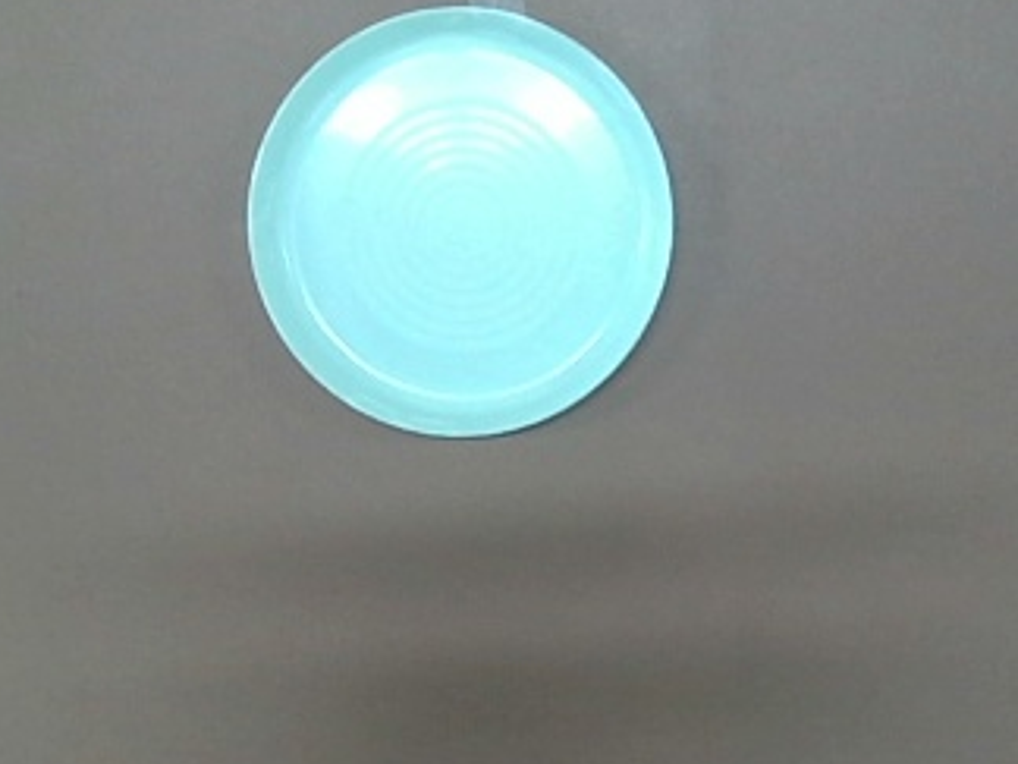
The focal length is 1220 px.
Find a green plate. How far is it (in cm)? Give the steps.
Position in the image: (463, 221)
Edges: (309, 70), (611, 373)
Apparent span = √((611 − 309)² + (373 − 70)²) = 428 px
True span ≈ 18.7 cm
Depth = focal length × true span / apparent span = 1220 × 18.7 / 428 = 53.3 cm
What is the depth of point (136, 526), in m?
0.563
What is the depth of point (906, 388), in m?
0.538
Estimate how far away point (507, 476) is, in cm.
55.2
